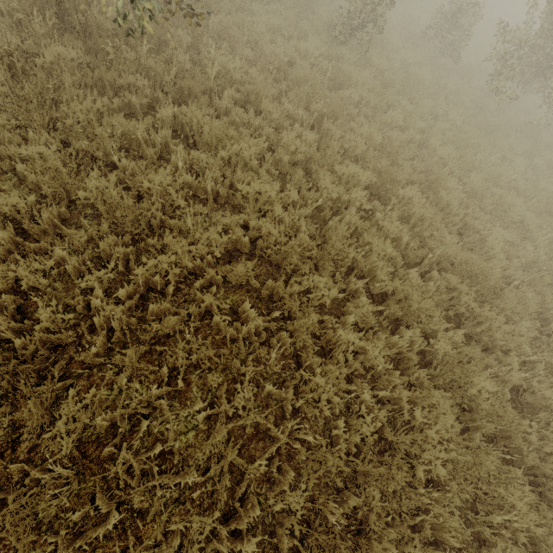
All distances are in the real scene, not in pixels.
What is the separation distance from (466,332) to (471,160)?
4.96 meters

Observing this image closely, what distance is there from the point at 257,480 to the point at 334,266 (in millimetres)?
3108

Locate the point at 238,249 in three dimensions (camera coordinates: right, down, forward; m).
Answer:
(-0.57, -0.41, 4.19)

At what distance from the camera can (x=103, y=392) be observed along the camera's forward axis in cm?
281

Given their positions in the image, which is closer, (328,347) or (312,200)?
(328,347)

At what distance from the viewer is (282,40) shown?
25.1 ft

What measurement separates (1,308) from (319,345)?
11.8ft

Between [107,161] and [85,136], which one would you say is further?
[107,161]

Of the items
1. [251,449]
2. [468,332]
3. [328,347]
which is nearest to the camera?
[251,449]

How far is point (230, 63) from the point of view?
5.56 m

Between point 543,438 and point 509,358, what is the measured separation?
1100 mm

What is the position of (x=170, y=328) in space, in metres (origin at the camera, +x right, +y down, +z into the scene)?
(-1.17, 0.58, 3.07)

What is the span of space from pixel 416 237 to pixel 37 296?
19.1 feet

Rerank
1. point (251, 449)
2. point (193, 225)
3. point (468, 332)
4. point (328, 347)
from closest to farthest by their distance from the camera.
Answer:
point (251, 449) → point (328, 347) → point (193, 225) → point (468, 332)

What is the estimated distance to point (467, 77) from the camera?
11820mm

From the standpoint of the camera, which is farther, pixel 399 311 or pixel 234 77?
pixel 234 77

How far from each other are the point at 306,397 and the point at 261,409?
56 cm

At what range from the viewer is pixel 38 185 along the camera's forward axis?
3549mm

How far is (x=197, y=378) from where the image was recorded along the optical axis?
3025 mm

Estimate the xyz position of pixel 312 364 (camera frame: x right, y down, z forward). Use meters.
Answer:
(0.44, 1.08, 3.39)

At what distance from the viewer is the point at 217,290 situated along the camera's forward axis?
12.3 feet

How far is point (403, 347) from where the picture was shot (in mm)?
3922

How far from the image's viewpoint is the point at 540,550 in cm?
322
